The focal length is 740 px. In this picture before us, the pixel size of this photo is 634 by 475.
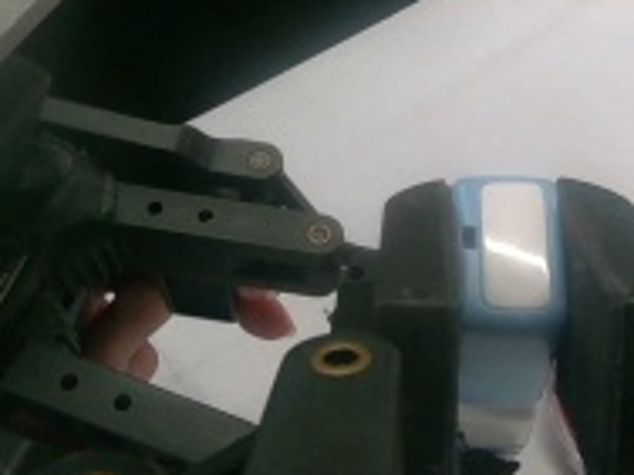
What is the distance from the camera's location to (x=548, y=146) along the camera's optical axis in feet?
1.11

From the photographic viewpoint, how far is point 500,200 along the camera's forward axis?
3.73 inches

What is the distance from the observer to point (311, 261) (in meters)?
0.15

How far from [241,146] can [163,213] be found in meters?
0.02

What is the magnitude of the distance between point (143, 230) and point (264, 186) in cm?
2.6

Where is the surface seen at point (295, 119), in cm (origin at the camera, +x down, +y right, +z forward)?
(-7.4, -1.2, 46.5)

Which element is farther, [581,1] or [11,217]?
[581,1]

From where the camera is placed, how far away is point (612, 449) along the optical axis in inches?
2.91

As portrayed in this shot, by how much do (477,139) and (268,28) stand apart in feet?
1.56

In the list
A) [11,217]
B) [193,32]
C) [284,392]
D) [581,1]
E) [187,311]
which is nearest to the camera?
[284,392]

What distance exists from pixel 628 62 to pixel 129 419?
339 millimetres

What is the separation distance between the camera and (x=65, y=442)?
0.14 m

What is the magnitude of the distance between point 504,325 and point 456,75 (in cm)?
37.0

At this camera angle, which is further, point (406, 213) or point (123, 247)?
point (123, 247)

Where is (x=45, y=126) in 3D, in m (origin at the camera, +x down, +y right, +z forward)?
(-0.023, -0.053, 0.156)

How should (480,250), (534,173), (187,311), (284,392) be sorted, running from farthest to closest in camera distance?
(534,173), (187,311), (480,250), (284,392)

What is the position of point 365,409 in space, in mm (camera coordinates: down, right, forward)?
(15, 4, 64)

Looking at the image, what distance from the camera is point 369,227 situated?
341 mm

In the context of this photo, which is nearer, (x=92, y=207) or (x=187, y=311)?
(x=92, y=207)

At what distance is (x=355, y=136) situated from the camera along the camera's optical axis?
420 mm

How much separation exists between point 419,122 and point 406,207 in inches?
12.60

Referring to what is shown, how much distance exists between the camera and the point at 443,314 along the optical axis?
2.85 inches

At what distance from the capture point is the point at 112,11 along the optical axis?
2.343ft
